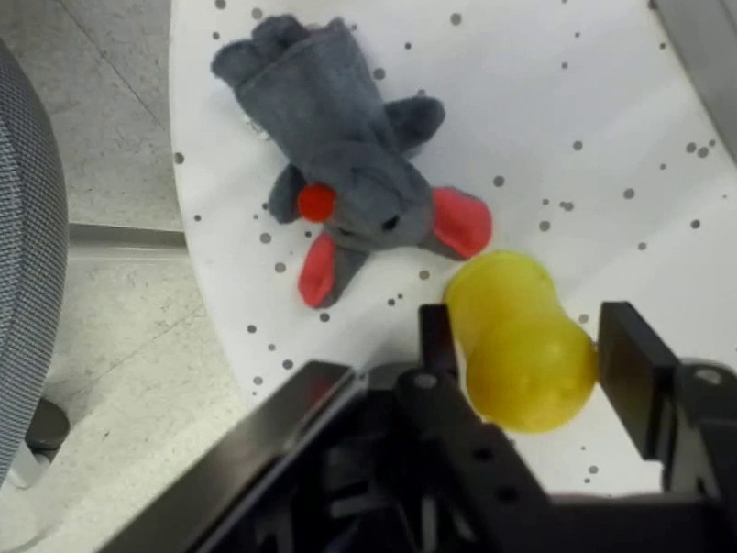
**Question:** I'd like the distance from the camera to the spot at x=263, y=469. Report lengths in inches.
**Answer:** 4.0

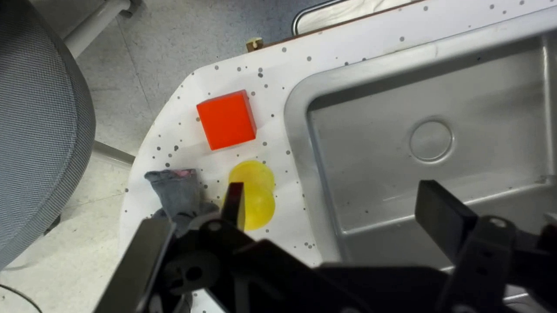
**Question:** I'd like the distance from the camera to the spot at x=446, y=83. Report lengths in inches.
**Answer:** 10.9

